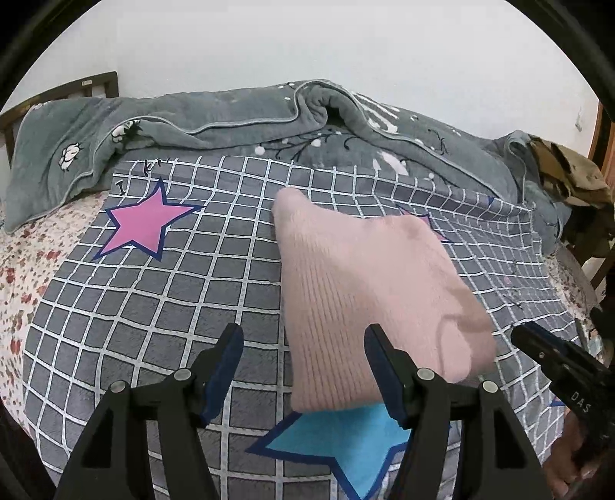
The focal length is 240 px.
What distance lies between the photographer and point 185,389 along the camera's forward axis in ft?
0.213

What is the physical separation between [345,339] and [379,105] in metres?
0.611

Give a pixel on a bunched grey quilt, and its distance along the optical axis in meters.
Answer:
(269,127), 0.402 meters

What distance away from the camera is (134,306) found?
19.7cm

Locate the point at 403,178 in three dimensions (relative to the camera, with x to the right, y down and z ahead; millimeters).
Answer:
(197, -177, 417)

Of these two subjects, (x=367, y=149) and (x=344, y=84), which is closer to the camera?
(x=367, y=149)

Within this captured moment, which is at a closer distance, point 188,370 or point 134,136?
point 188,370

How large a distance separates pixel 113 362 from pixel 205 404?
0.563ft

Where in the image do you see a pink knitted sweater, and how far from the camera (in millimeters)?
[365,285], 194 millimeters

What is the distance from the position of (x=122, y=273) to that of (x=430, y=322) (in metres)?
0.331

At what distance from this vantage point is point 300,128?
41.1cm

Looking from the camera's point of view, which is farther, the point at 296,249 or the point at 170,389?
the point at 296,249

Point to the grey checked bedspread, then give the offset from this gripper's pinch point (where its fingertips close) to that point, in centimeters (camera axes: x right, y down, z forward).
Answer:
(154, 308), offset (-15.2, 0.7, 7.3)

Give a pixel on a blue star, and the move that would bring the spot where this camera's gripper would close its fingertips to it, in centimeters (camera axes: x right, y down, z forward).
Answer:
[346,442], offset (3.4, 10.4, 1.7)

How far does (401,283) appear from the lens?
0.665ft

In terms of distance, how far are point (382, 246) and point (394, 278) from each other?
0.174 ft

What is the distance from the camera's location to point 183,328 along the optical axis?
19.7cm

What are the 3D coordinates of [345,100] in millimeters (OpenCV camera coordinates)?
(82, -330, 379)

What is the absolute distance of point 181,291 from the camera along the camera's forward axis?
227 mm

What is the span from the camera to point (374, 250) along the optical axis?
0.238 meters

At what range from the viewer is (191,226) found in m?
0.304
